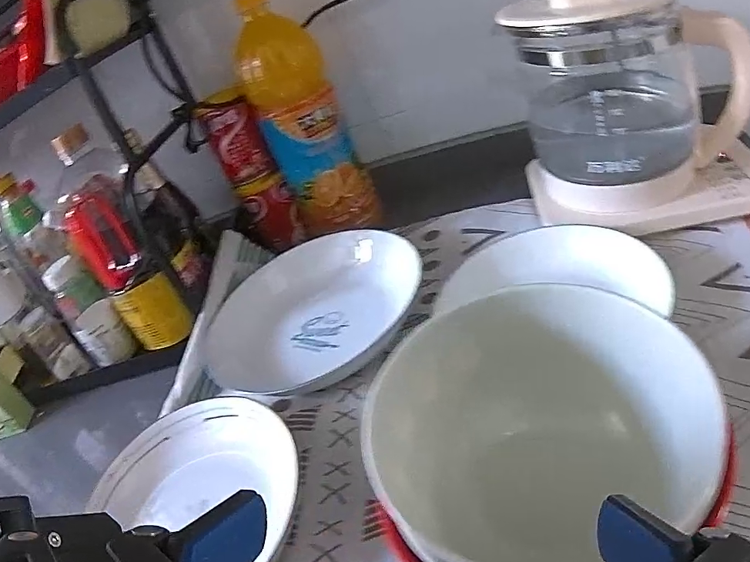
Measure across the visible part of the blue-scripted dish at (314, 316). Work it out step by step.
Physical size ≈ 20.3 cm
Edges: (211, 378), (416, 253)
Size in pixels = √((416 - 211)² + (378 - 253)²) = 240 px
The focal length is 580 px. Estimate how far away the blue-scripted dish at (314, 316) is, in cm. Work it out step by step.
Depth = focal length · physical size / size in pixels = 580 · 20.3 / 240 = 49.1 cm
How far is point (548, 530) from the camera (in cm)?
27.3
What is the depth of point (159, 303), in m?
0.499
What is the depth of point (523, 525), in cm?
27.7
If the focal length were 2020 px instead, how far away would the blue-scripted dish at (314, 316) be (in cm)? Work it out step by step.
Depth = focal length · physical size / size in pixels = 2020 · 20.3 / 240 = 170.9 cm
